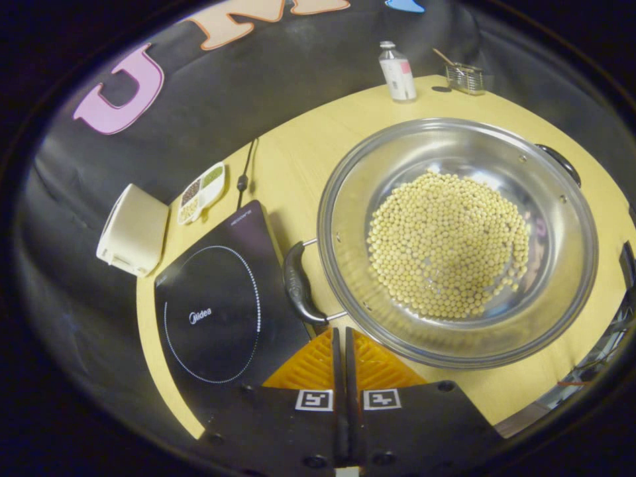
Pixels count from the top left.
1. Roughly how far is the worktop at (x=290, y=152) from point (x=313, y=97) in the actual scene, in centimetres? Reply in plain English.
Roughly 22.3 centimetres.
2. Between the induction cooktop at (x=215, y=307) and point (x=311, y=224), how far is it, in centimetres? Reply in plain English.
Estimated: 16.9 centimetres.
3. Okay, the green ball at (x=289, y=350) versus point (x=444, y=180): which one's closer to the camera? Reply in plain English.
I can't find the green ball in this picture.
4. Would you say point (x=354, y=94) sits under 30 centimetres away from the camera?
no
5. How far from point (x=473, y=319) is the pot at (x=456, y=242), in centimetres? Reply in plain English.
That's roughly 9.5 centimetres.
